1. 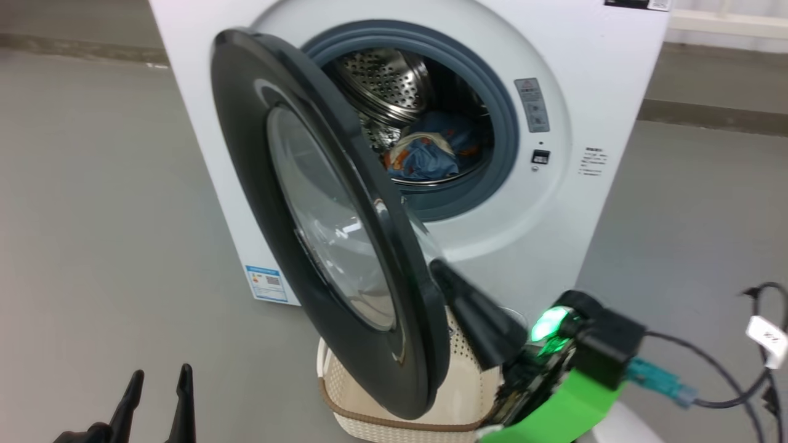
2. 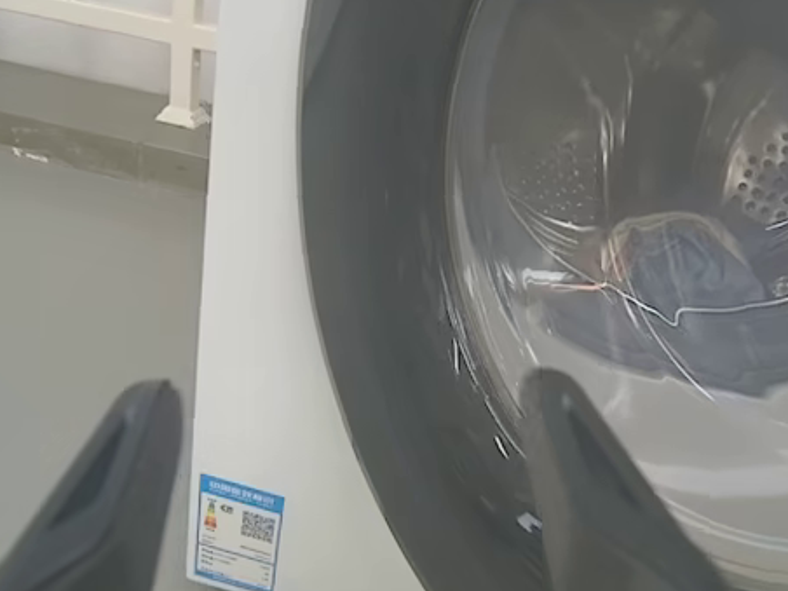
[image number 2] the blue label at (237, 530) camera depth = 62.9 cm
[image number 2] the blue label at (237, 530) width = 6.6 cm
